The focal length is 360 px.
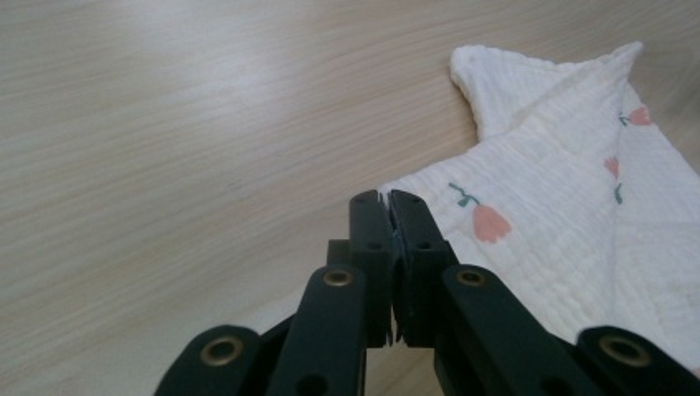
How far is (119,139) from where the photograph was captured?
0.180 metres

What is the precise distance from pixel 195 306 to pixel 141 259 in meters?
0.031

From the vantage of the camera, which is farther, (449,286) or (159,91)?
(159,91)

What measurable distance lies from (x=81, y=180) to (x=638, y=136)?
328 mm

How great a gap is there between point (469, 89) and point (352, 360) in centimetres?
22.0

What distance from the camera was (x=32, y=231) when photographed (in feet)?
0.480

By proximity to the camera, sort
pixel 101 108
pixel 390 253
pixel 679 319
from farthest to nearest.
pixel 101 108 > pixel 679 319 > pixel 390 253

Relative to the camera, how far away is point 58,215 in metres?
0.152

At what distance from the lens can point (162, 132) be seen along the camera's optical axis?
18.6 cm

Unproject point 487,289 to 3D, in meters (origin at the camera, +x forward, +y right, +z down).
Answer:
(0.067, 0.026, 0.017)

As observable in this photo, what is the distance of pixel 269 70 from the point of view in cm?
22.9

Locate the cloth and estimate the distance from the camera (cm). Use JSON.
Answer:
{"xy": [580, 205], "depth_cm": 16.9}

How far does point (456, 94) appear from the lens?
239mm

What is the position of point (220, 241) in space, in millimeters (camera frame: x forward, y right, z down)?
(155, -56, 19)

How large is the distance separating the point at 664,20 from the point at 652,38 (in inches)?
2.14

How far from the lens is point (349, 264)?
7.9 cm

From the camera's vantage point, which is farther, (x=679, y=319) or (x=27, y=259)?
(x=679, y=319)

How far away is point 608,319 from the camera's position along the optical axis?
0.134 metres
